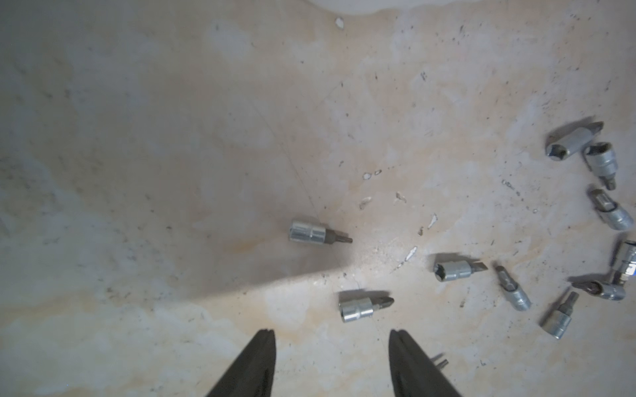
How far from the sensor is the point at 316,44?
9.6 cm

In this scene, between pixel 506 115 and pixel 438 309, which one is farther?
pixel 438 309

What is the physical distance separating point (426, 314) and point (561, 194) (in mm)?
108

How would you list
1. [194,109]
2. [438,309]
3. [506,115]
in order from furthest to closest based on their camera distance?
[438,309]
[506,115]
[194,109]

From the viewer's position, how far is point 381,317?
137mm

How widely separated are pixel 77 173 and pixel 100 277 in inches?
1.82

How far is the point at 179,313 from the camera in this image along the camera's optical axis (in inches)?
4.56

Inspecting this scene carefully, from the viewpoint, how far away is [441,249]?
0.132 metres

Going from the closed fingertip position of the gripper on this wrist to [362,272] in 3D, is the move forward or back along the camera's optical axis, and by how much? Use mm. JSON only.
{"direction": "forward", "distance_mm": 32}

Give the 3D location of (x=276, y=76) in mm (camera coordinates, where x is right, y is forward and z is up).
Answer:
(-21, 97, 53)

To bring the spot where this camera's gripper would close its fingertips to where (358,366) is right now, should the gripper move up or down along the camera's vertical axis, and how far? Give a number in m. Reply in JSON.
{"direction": "down", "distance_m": 0.046}

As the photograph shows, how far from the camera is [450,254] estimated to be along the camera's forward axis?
0.134 m

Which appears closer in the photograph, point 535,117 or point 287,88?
point 287,88

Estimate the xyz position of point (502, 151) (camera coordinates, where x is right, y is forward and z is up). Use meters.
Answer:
(0.099, 0.123, 0.028)

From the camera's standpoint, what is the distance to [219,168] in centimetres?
10.2

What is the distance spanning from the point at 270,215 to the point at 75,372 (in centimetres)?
12.7

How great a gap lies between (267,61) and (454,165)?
10.5 cm

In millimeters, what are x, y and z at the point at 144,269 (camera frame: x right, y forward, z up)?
(-87, 108, -29)

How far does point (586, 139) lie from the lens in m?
0.119

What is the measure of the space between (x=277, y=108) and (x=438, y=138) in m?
0.082

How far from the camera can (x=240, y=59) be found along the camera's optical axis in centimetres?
9.3

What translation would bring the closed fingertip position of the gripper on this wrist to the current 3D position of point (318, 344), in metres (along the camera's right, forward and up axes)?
(-0.003, 0.039, -0.028)

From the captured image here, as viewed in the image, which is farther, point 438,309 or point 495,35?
point 438,309

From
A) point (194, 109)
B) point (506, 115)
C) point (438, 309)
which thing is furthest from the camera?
point (438, 309)

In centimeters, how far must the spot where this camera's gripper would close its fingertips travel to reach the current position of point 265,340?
2.4

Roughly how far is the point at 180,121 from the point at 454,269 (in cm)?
15.7

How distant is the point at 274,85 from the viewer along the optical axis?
9.8cm
